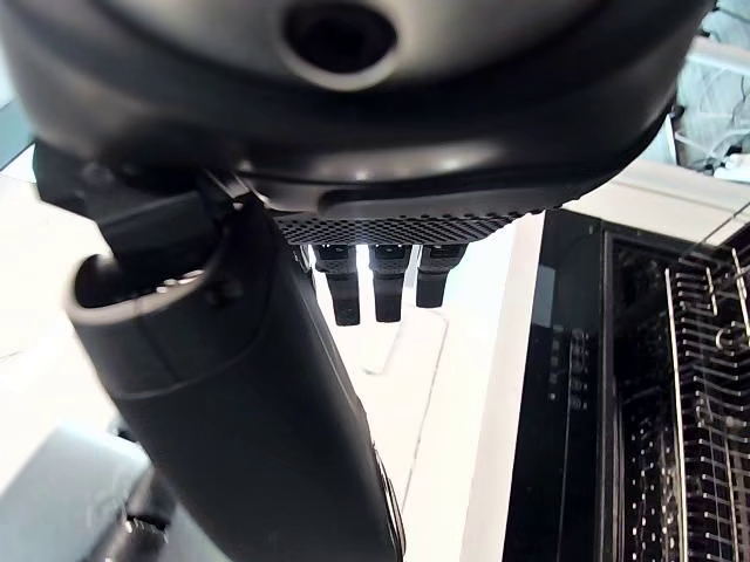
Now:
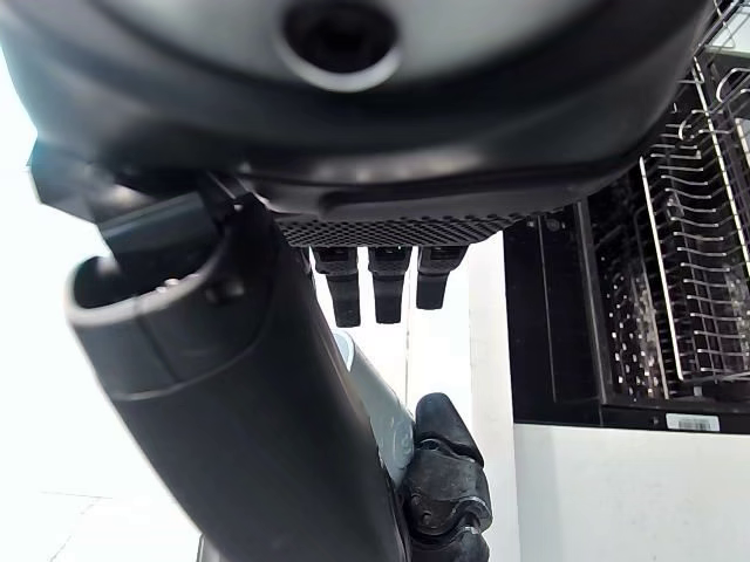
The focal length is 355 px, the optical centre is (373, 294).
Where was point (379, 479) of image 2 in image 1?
on the gripper
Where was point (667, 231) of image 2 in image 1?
[694, 425]
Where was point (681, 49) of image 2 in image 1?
on the gripper
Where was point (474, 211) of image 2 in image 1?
on the gripper
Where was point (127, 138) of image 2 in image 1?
on the gripper
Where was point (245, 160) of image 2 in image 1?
on the gripper
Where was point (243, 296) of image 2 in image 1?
on the gripper
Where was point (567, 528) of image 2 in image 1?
out of view
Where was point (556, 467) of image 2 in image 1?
out of view
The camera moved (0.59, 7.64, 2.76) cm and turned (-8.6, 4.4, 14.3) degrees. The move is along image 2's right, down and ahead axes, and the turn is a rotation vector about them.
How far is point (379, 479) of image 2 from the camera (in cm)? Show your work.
Same point in image 1: it moves with the camera, so can't triangulate
Depth by eye: about 8.4 cm
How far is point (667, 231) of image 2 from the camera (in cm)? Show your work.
Same point in image 1: (694, 425)
Lens distortion: small
Without the rotation = (694, 425) rotated by (8.6, -4.4, -14.3) degrees = (654, 290)
Disparity in y = 290 - 231 = 59 px
Pixels from centre = 290 - 294 = -4 px
Depth = (focal length * move down - pixels from centre * move ahead) / disparity = (355 * 7.64 - (-4) * 2.76) / 59 = (2712.2 - (-11.04)) / 59 = 2723.24 / 59 = 46.2 cm
